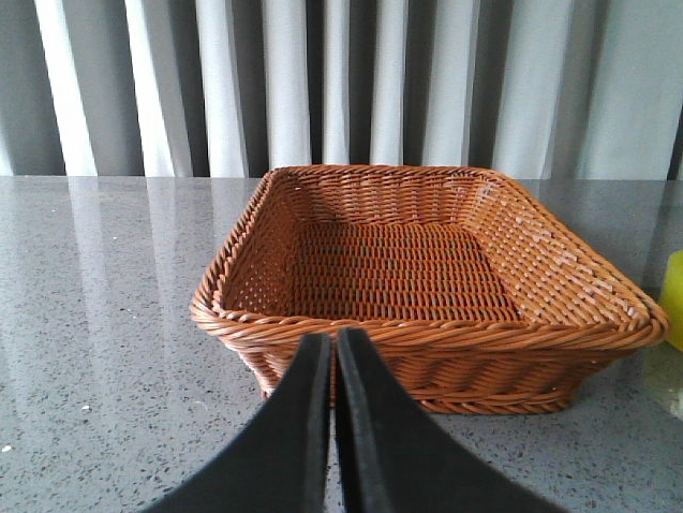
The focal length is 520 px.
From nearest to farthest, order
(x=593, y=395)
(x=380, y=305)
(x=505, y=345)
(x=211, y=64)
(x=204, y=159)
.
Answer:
1. (x=505, y=345)
2. (x=593, y=395)
3. (x=380, y=305)
4. (x=211, y=64)
5. (x=204, y=159)

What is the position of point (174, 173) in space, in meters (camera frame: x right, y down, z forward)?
(-0.247, -0.123, 0.774)

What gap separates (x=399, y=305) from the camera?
1.293 ft

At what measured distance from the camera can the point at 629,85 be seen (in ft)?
2.371

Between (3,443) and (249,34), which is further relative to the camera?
(249,34)

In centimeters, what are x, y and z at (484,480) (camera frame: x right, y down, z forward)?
(1.7, 2.6, 6.4)

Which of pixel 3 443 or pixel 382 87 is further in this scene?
pixel 382 87

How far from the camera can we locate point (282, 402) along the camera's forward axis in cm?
8.2

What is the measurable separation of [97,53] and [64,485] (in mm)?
643

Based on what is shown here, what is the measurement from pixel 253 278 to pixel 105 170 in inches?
20.73

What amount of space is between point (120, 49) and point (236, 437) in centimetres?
79.7

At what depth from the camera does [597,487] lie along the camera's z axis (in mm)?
253

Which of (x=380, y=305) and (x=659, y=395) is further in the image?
(x=380, y=305)

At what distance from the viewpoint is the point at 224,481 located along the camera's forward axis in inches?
2.51

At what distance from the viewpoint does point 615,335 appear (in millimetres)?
248

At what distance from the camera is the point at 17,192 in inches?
27.34

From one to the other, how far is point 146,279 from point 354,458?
1.359 feet

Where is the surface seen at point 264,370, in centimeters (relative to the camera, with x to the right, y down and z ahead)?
(-4.0, 6.0, 27.9)

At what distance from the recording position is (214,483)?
0.063 metres

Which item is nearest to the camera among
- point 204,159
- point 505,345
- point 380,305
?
point 505,345

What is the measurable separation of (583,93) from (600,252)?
0.330 metres

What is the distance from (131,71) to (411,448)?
814 mm

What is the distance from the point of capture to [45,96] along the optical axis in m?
0.766
